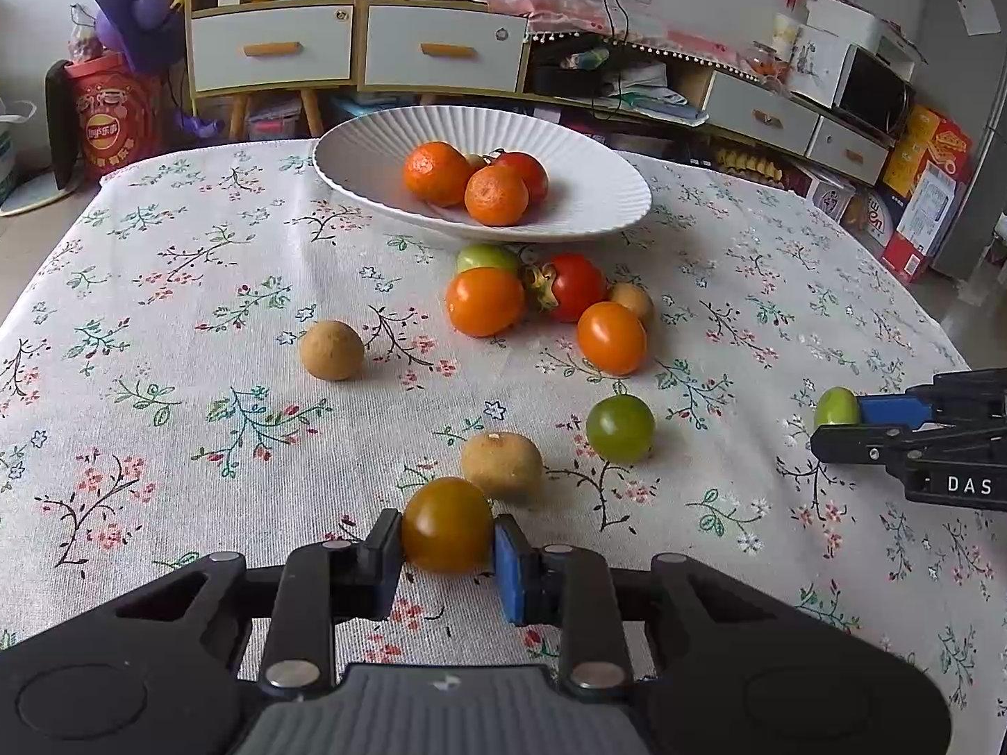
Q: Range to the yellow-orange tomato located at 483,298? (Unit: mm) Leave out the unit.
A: 225
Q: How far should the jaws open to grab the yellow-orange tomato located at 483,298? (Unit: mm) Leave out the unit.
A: 36
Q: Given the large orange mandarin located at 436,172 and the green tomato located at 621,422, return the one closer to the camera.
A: green tomato
